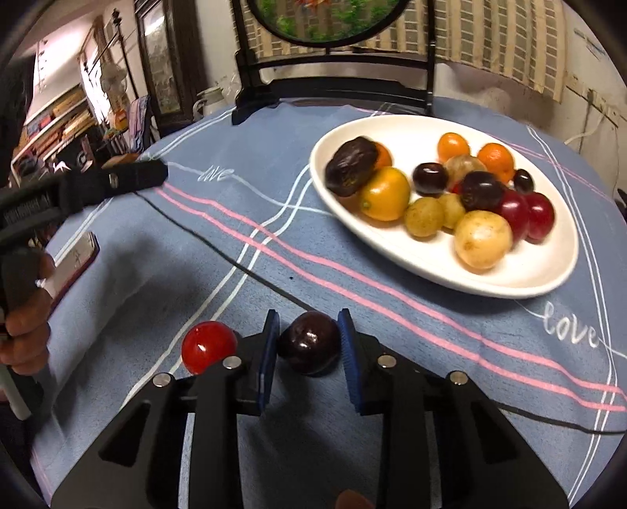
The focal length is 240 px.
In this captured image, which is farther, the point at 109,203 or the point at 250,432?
the point at 109,203

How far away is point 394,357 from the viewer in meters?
0.08

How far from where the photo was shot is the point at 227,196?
0.687 feet

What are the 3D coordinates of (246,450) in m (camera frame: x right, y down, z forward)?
(-0.032, 0.098, 0.089)

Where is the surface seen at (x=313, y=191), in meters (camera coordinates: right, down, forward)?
(0.002, -0.055, 0.200)

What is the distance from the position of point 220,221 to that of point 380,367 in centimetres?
17.0

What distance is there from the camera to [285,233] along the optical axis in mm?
179

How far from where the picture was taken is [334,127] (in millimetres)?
302

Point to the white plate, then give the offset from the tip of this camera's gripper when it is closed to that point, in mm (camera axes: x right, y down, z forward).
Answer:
[510, 274], offset (137, -24, -5)

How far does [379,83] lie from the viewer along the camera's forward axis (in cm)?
30.5

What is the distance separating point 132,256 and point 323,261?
183 mm

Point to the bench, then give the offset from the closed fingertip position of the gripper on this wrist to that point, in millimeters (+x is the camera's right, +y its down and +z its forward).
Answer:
[392,313], offset (45, -4, -2)

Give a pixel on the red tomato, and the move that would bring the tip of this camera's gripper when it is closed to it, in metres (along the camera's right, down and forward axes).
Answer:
(209, 347), offset (-0.051, 0.008, -0.024)

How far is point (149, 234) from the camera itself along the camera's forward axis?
204 millimetres

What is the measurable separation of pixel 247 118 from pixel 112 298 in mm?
388

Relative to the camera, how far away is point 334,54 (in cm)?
29.0

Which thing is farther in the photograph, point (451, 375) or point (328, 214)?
point (328, 214)

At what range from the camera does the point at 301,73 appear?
0.92 meters

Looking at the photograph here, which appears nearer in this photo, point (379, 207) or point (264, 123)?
point (379, 207)

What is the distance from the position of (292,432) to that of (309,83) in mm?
471

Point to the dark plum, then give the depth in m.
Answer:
(310, 342), 0.104 m
